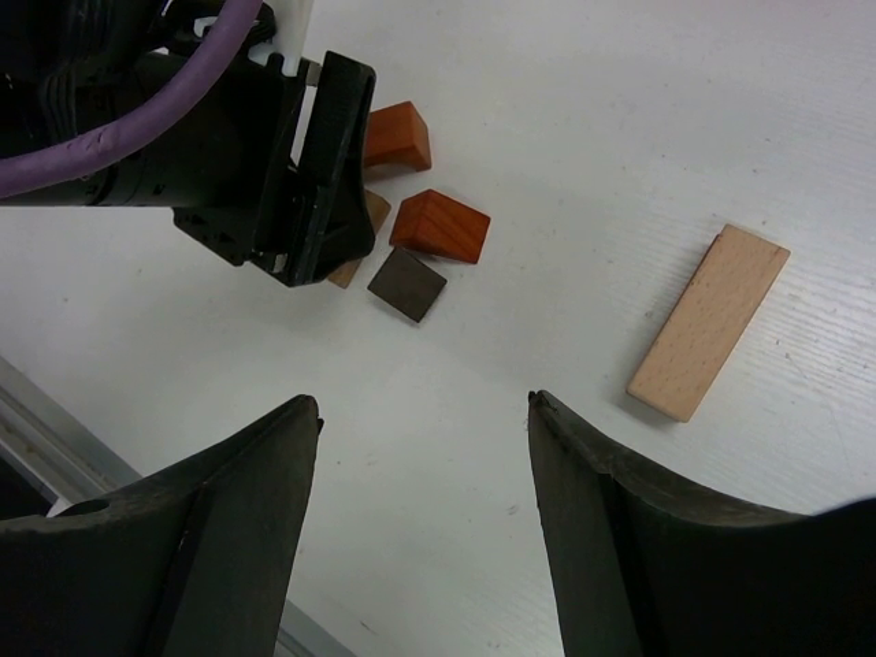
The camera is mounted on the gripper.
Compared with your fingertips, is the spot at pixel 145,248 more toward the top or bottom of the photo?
The spot at pixel 145,248 is nearer the top of the photo than the fingertips.
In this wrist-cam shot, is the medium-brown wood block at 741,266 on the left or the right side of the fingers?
Pretty sure it's right.
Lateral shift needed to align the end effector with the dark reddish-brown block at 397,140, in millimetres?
Approximately 18mm left.
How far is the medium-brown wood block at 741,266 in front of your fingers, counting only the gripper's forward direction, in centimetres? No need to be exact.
I'd say 9cm.
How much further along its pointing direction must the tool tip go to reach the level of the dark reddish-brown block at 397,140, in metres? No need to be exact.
That'd be 0.20m.
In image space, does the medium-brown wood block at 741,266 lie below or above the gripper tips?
In the photo, the medium-brown wood block at 741,266 is above the gripper tips.
